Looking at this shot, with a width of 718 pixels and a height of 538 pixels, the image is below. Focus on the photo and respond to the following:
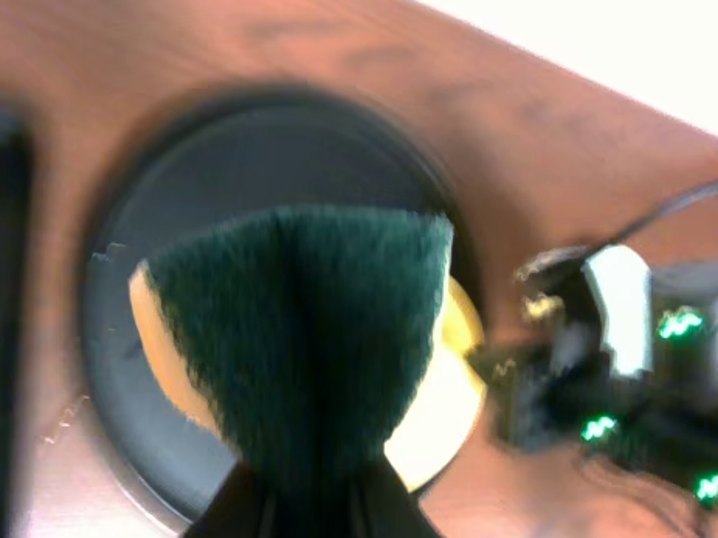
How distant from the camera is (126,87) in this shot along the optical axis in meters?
0.34

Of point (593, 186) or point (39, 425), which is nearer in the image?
point (39, 425)

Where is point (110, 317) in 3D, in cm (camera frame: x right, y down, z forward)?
(-16.5, 3.2, 31.9)

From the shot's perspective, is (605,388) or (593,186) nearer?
(605,388)

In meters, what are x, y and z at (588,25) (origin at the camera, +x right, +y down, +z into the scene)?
(0.250, -0.268, 0.576)

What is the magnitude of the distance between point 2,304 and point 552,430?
0.36 meters

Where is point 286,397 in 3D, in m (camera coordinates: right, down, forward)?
(-0.011, 0.019, 0.074)

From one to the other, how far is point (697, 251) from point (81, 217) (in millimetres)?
804

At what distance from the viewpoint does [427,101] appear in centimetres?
50.1

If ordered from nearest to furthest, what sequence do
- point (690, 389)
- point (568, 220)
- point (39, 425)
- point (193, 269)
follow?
point (193, 269) < point (690, 389) < point (39, 425) < point (568, 220)

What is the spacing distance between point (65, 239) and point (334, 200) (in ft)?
0.69

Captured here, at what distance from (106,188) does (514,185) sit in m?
0.41

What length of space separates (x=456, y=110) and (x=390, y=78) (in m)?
0.09

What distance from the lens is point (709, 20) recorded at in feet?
1.90

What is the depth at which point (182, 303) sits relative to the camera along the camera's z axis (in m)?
0.08

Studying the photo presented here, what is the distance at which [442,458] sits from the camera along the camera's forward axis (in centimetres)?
44.9

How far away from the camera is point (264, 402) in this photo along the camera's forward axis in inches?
2.92

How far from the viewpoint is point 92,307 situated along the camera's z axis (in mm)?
310

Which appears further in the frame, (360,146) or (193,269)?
(360,146)

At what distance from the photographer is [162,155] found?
1.146 feet

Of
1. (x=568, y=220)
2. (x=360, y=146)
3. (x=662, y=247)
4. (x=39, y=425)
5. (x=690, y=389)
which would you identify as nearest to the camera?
(x=690, y=389)

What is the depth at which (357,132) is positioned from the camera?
1.469 feet

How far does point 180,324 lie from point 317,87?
0.39 metres
